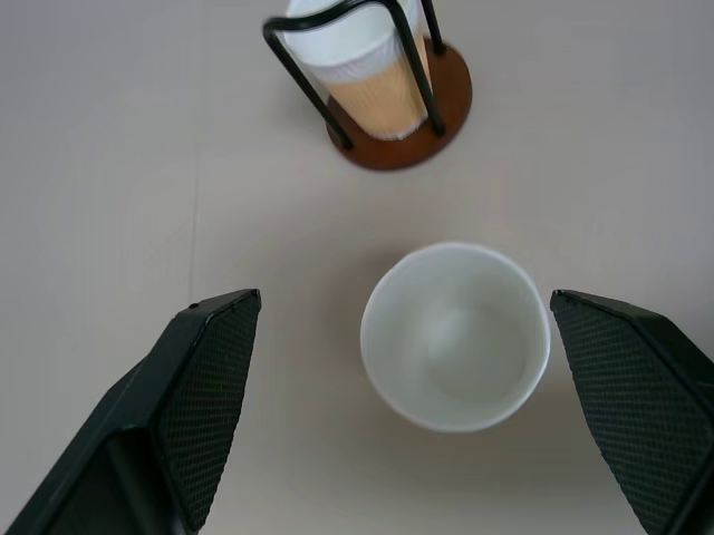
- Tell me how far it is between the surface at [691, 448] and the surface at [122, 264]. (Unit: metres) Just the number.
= 0.376
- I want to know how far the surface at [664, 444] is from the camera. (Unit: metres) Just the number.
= 0.066
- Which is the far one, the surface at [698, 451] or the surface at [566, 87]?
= surface at [566, 87]
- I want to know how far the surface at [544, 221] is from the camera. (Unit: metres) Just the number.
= 0.258
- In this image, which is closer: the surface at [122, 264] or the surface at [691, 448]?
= surface at [691, 448]
